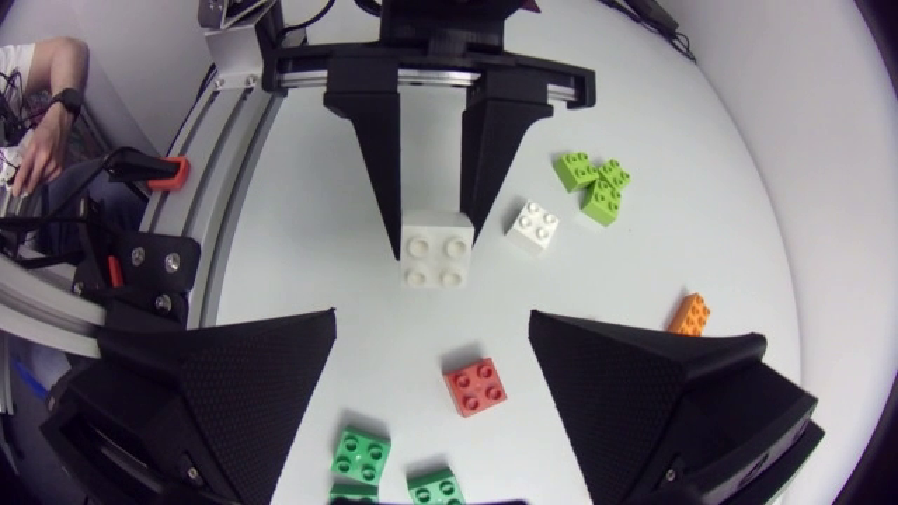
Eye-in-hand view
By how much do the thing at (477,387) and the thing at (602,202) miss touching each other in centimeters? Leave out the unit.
16.0
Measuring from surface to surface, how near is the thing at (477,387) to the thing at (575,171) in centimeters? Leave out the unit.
17.1
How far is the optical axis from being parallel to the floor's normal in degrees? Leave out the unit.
23
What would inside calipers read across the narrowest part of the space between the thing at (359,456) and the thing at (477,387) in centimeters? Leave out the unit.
4.8
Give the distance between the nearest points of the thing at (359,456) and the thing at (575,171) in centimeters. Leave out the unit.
25.2
